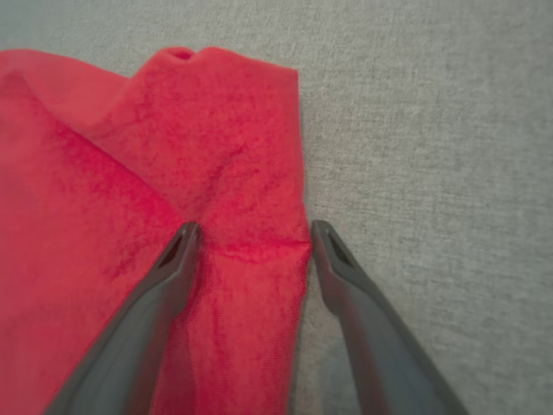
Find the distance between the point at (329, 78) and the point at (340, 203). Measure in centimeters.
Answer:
About 5.9 centimeters.
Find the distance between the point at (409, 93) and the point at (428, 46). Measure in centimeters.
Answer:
About 2.6 centimeters.
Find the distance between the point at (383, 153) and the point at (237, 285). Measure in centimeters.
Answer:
About 7.1 centimeters.
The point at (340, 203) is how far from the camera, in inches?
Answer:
About 4.1 inches.
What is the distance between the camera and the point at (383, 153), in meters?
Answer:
About 0.108 meters.
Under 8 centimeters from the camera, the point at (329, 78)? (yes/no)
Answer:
No.
